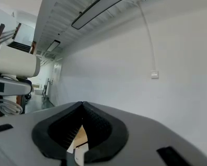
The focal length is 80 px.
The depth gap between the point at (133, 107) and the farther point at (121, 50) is fifteen centimetres.
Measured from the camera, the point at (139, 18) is ninety-two centimetres away.
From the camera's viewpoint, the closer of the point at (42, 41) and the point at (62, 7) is the point at (62, 7).
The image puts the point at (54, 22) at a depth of one hundred twenty-six centimetres.
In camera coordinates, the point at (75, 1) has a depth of eighty-two centimetres.
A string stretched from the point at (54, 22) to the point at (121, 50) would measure one hundred sixty-eight centimetres.
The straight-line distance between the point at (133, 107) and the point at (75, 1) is one hundred eighty-one centimetres.
